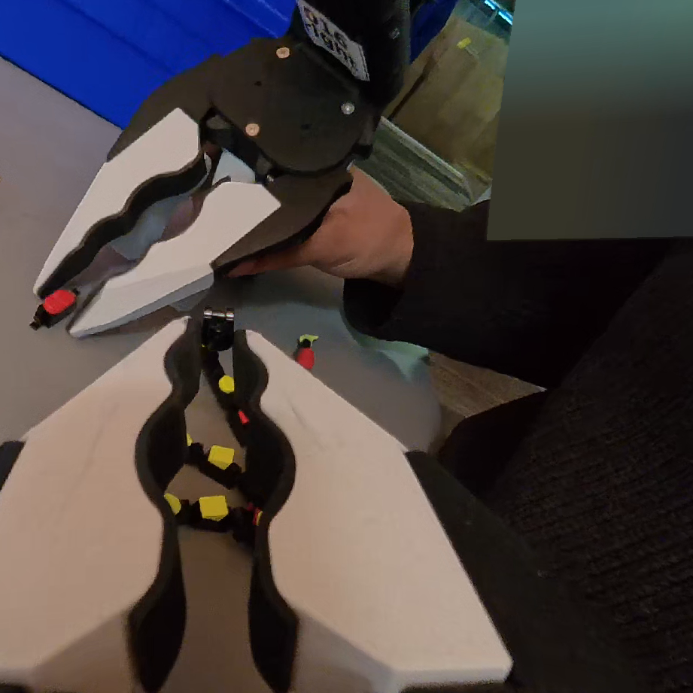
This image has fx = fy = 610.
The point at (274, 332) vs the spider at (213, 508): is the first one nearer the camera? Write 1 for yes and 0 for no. 0
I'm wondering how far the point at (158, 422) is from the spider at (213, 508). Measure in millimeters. 125 millimeters
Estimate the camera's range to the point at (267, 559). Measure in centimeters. 7.4 centimeters
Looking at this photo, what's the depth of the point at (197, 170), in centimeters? 26.1 centimeters
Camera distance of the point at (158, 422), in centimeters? 9.6 centimeters
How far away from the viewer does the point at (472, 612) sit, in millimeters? 72 millimeters
